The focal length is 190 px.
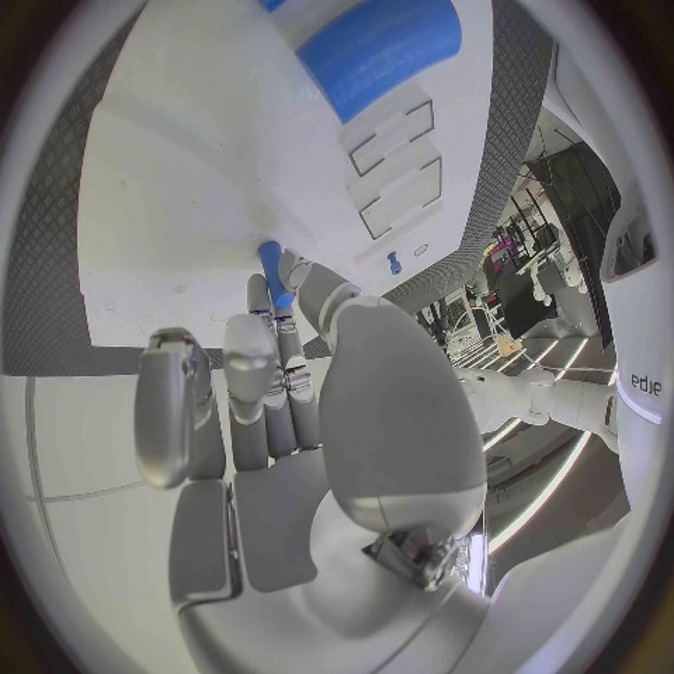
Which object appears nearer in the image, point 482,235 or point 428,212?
point 428,212

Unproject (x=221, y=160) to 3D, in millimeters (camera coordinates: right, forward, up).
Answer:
(-54, 69, 69)

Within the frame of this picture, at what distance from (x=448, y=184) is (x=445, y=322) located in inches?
26.71

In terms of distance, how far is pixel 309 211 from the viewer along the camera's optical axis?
4.81 inches

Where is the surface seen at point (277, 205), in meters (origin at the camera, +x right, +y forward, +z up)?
(-0.034, 0.108, 0.067)

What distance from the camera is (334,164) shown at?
0.10 metres

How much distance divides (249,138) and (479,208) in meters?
0.28

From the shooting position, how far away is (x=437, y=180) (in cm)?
12.7

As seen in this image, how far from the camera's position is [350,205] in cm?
13.1

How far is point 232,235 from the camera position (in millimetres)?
111

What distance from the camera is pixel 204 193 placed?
3.07 inches

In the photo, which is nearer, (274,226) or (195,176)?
(195,176)

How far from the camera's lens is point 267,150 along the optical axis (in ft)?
0.25

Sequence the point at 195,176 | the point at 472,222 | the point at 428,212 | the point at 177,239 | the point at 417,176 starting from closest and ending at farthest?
the point at 195,176 < the point at 177,239 < the point at 417,176 < the point at 428,212 < the point at 472,222

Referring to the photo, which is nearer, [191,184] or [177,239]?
[191,184]

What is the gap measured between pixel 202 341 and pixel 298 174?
21.5 centimetres

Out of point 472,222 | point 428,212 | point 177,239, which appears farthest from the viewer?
point 472,222

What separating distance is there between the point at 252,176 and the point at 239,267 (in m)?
0.07

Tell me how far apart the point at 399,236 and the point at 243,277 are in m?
0.16

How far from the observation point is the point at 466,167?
0.12 meters

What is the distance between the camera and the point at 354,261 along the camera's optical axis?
20.2 cm

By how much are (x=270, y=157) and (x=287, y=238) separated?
6.0 cm

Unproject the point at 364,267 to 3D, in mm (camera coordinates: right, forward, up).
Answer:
(40, 219, 65)
